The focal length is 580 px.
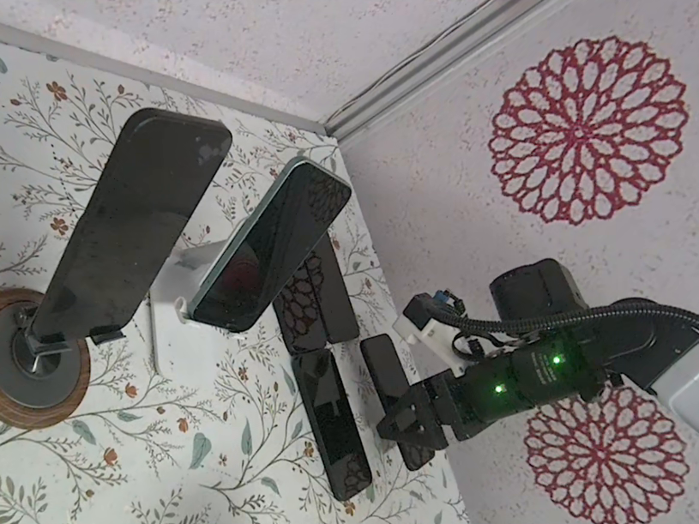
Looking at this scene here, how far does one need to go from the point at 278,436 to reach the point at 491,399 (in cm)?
21.6

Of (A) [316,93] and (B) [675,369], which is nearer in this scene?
(B) [675,369]

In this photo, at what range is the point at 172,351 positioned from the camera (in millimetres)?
463

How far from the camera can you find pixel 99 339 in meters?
0.336

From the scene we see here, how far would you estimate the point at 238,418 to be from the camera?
508mm

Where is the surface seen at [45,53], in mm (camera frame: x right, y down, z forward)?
(-269, -174, 479)

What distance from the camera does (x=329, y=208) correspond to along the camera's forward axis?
456mm

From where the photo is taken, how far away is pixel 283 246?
45.3 centimetres

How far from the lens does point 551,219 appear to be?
2.748 ft

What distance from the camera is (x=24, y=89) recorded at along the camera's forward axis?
0.442 meters

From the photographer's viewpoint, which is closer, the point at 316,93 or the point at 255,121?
the point at 255,121

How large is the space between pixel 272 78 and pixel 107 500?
1.842 ft

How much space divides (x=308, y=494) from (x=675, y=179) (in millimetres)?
545

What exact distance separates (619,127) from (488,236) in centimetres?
18.6

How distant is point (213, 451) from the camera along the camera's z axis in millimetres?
467

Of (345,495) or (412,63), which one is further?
(412,63)

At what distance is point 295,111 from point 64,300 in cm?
63.3

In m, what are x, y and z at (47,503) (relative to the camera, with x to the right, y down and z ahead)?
(-0.194, 0.146, 0.328)

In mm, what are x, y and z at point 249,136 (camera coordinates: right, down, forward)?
(-128, -141, 707)

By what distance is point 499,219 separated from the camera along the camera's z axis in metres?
0.866

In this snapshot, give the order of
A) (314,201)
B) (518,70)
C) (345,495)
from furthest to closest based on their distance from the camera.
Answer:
(518,70) → (345,495) → (314,201)

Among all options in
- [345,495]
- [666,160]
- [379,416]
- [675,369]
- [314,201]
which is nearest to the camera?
[314,201]

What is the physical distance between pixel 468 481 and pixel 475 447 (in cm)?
4.9
